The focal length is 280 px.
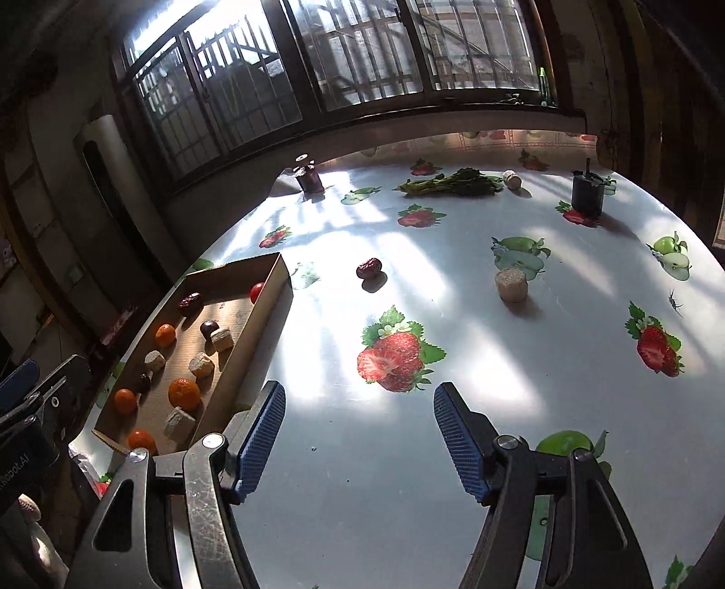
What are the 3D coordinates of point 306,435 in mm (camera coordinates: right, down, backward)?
(-40, 95, -199)

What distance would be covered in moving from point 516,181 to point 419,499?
1.609ft

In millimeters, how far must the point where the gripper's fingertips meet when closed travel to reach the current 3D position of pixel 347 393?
94

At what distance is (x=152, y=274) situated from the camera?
1568 millimetres

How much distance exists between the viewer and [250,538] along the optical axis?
14.1 centimetres

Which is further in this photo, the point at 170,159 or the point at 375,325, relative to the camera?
the point at 170,159

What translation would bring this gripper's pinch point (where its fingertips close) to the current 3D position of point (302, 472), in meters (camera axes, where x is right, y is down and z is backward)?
(-0.042, 0.080, -0.047)

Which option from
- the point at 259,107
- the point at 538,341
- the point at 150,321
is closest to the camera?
the point at 538,341

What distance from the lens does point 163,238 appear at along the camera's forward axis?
1.584 metres

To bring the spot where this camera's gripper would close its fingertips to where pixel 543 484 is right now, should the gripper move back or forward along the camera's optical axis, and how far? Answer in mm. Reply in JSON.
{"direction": "back", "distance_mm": 75}

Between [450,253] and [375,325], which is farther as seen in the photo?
[450,253]

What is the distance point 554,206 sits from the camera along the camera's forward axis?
34.2 centimetres

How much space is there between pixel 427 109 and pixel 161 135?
1932mm

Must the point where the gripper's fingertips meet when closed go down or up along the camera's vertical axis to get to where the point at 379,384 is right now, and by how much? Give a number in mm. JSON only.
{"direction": "down", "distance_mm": 21}

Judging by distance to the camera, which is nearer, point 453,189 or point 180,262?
point 453,189

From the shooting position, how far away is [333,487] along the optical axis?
164 mm

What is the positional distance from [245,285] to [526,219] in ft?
1.379

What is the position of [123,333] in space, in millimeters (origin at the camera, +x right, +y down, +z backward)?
(-1247, 108, -1080)

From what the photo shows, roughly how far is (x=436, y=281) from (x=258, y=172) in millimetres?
1471

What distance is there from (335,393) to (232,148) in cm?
184.4

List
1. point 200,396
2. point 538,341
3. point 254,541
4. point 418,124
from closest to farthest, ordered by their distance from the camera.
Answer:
point 254,541 < point 538,341 < point 200,396 < point 418,124

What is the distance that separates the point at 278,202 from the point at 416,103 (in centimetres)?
96.3

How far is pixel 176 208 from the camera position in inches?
63.60

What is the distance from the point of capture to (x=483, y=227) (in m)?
0.340

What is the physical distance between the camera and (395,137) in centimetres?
110.0

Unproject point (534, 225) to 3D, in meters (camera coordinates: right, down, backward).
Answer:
(0.245, -0.122, -0.317)

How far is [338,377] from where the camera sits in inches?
9.14
